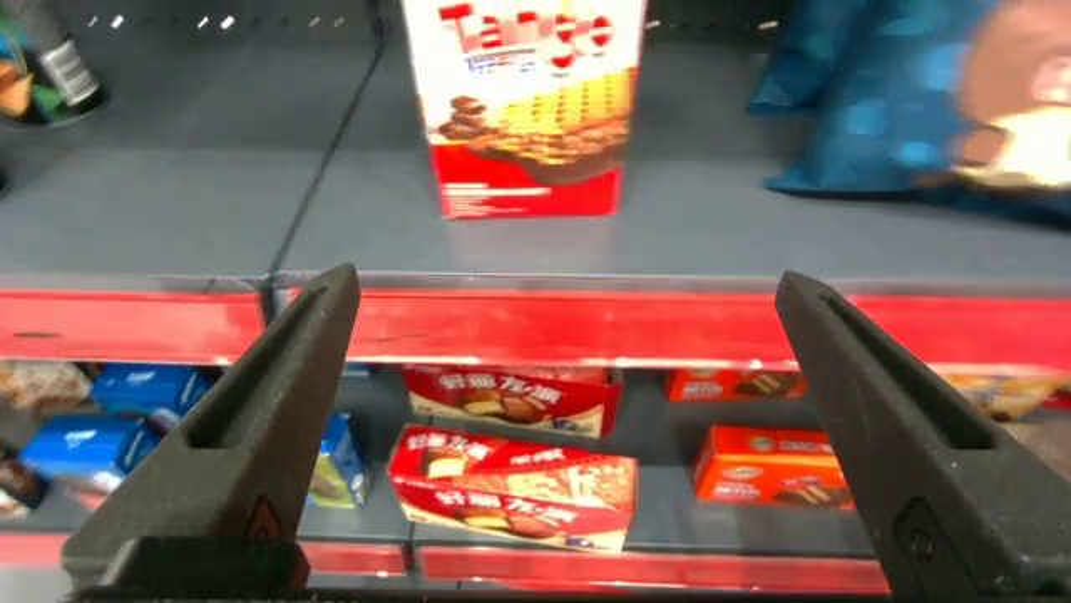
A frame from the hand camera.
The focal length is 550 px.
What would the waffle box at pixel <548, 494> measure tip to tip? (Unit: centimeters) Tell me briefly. Approximately 22.9 cm.
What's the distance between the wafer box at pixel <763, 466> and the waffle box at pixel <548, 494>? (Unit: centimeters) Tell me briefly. Roughly 21.5 cm in a straight line.
